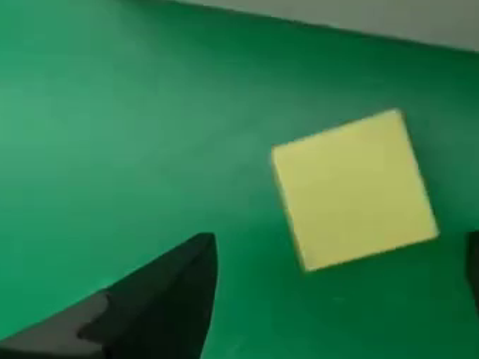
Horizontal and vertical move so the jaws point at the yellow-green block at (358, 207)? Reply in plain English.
Getting the TCP in line with the yellow-green block at (358, 207) takes 3 mm right and 13 mm up.
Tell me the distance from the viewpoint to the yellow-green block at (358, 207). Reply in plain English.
The yellow-green block at (358, 207) sits 102 mm from the camera.
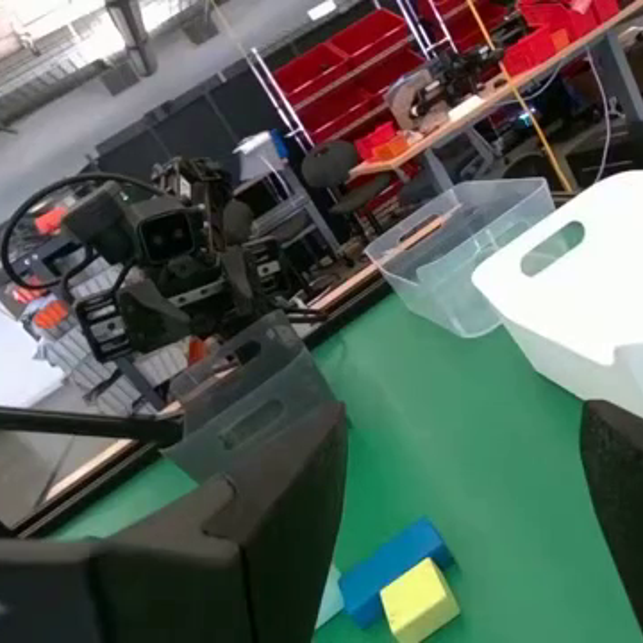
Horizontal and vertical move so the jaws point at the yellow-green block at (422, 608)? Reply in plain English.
Getting the TCP in line with the yellow-green block at (422, 608) takes 3 mm left and 166 mm down.
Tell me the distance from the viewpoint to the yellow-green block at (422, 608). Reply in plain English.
The yellow-green block at (422, 608) sits 273 mm from the camera.
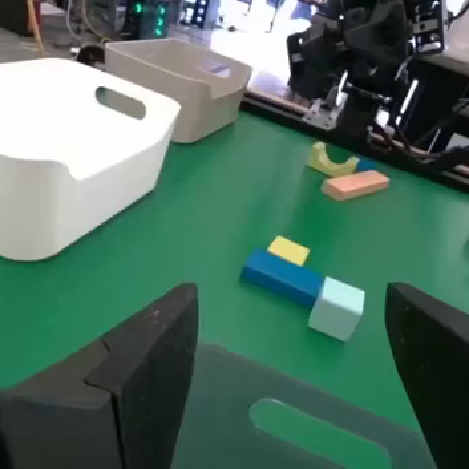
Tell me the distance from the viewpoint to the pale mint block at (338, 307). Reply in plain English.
The pale mint block at (338, 307) sits 297 mm from the camera.
